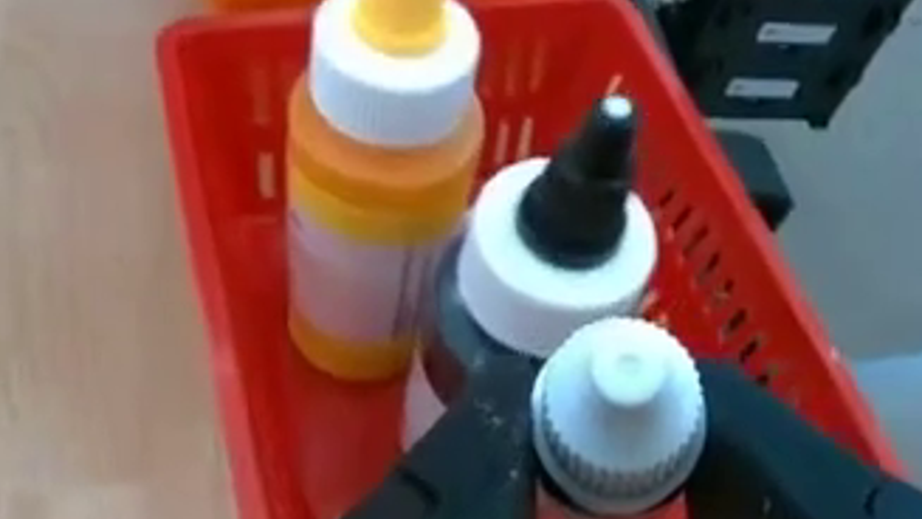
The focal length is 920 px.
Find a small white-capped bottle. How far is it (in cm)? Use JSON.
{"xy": [610, 416], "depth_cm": 8.5}
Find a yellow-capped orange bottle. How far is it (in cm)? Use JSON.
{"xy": [373, 170], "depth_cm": 15.3}
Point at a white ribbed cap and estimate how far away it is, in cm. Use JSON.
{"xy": [610, 483], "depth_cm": 8.6}
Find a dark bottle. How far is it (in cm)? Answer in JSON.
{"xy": [554, 252], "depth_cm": 12.6}
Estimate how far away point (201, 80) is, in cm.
20.0
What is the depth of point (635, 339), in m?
0.087
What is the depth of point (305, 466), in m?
0.200
